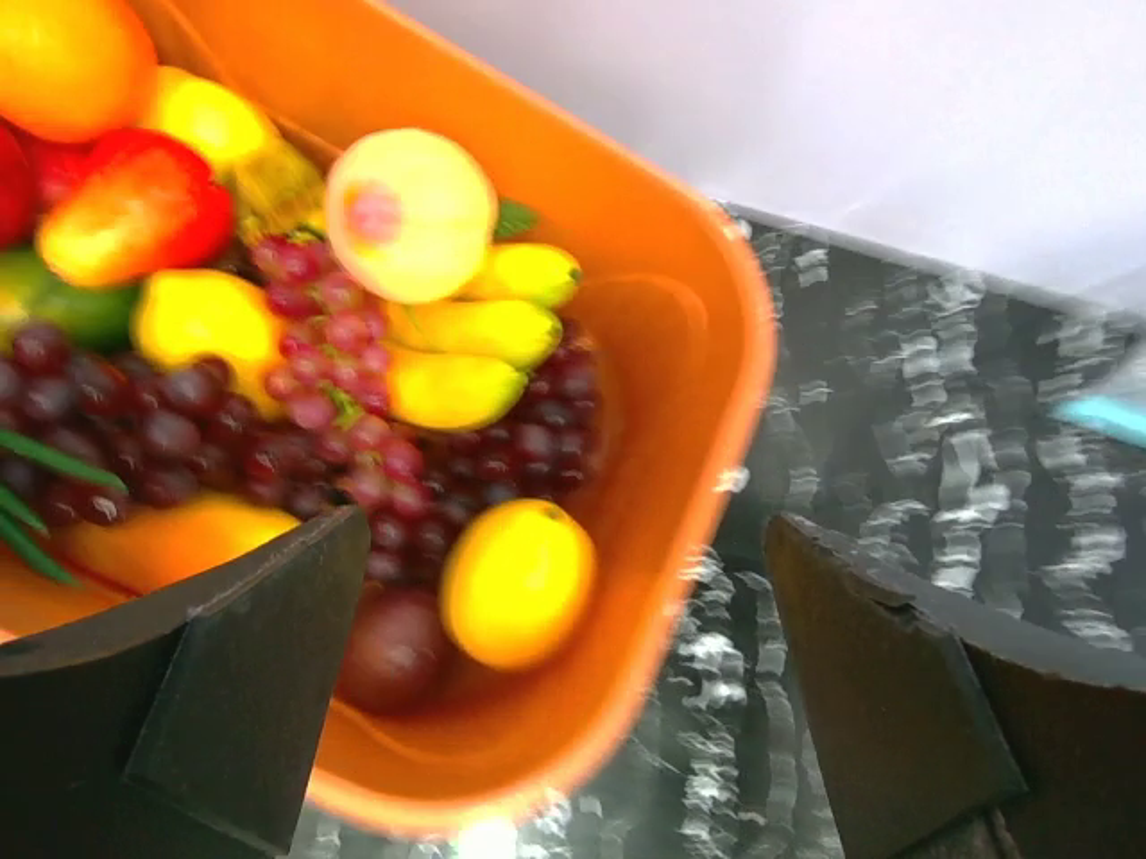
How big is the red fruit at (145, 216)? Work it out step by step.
Real size ≈ 7.2 cm
Edge pixels: (98, 287), (190, 151)
Apparent size = √((190 − 98)² + (287 − 151)²) = 164 px
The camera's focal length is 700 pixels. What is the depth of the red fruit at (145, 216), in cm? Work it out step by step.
Depth = focal length × real size ÷ apparent size = 700 × 7.2 ÷ 164 = 30.7 cm
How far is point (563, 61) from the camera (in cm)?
40.3
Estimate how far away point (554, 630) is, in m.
0.293
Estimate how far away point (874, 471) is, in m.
0.489
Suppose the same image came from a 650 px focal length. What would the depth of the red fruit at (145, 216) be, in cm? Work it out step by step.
Depth = focal length × real size ÷ apparent size = 650 × 7.2 ÷ 164 = 28.5 cm
